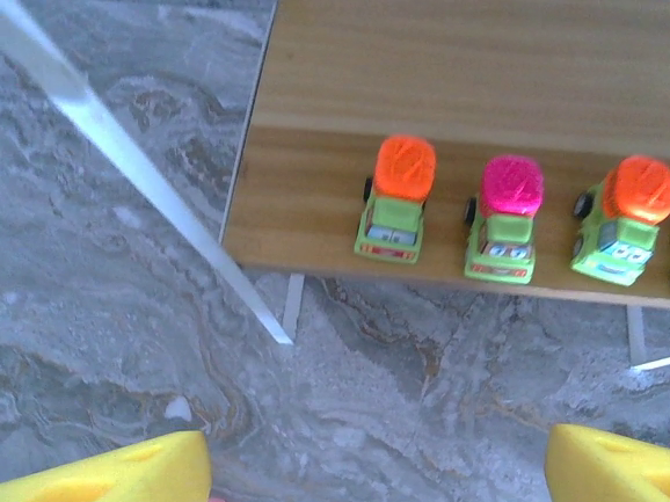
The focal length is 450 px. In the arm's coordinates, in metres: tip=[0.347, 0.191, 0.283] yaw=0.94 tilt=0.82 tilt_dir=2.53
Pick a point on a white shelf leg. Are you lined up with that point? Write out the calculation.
White shelf leg: at (24, 41)
Where the gripper would land if lowered straight down: (384, 457)
Error right in the image ≈ -0.069 m
Error up in the image ≈ 0.076 m
Image right, in the arm's axes = (cos(yaw), sin(yaw)) = (cos(0.94), sin(0.94)) = (0.590, 0.808)
Image up, in the arm's axes = (-sin(yaw), cos(yaw)) = (-0.808, 0.590)
Move = error right × image right + error up × image up = -0.069 × (0.590, 0.808) + 0.076 × (-0.808, 0.590) = (-0.102, -0.011) m
Goal = tip + move = (0.347, 0.191) + (-0.102, -0.011) = (0.245, 0.180) m
Length of the move = √((-0.102)² + (-0.011)²) = 0.103 m
Lined up (within 0.02 m)? 0.103 ≥ 0.02, so no
